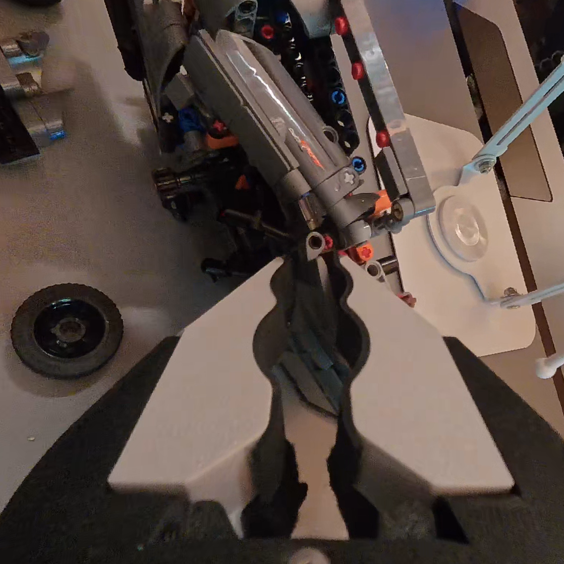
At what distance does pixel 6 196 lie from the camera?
0.668 feet

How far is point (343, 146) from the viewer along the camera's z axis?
0.14m

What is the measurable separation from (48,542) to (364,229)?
111 mm

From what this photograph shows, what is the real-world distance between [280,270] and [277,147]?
39mm

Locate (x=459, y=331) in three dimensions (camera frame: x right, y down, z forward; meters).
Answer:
(0.148, 0.041, 0.317)

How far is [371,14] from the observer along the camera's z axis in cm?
39.1

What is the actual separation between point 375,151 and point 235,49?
230mm

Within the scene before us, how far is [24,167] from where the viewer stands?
0.21m

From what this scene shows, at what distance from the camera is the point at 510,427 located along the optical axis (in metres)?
0.07

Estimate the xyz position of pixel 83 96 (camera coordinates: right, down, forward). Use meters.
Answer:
(-0.108, -0.102, 0.235)

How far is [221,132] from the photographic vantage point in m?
0.16

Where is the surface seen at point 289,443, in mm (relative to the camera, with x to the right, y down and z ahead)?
(6, 93, 226)

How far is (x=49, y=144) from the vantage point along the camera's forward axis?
0.718ft

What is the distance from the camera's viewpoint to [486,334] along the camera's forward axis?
331 mm

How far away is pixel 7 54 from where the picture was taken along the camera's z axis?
0.20m
